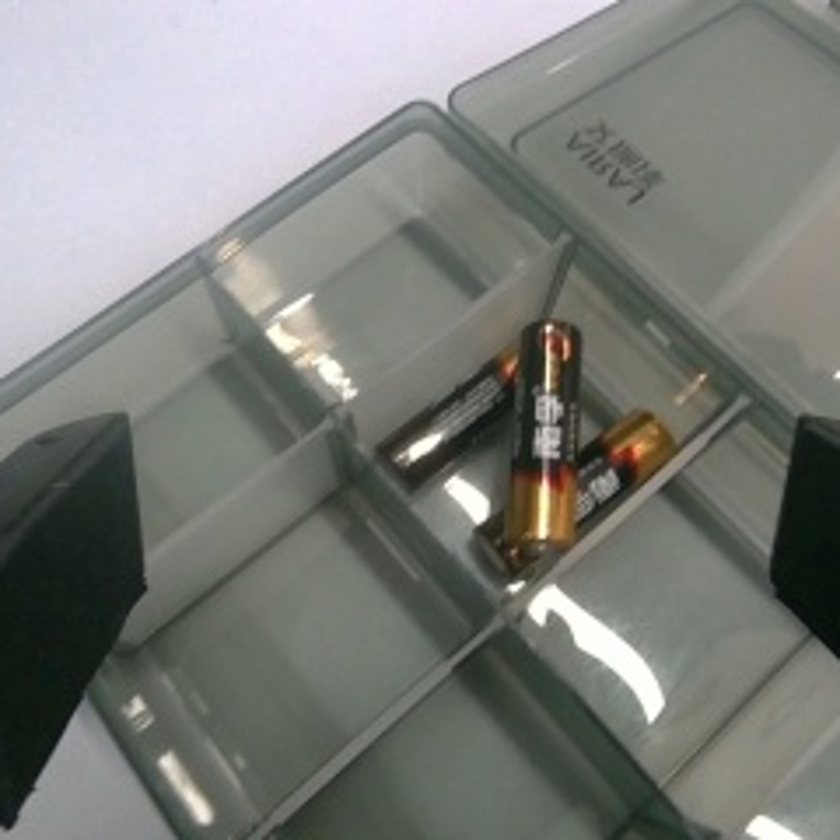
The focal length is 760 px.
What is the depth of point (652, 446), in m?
0.170
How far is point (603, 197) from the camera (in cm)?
20.1
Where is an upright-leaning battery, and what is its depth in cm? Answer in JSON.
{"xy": [547, 390], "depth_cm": 16.0}
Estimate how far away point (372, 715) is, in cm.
16.6
